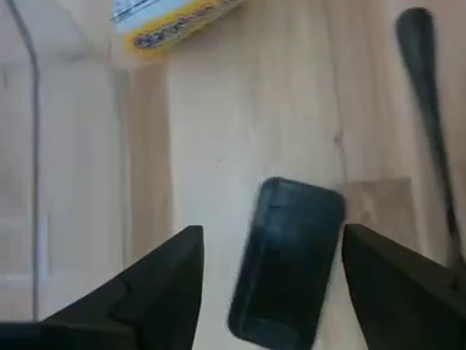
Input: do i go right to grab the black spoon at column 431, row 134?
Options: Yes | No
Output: Yes
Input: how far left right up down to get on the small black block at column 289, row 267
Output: right by 0.5cm and down by 1.9cm
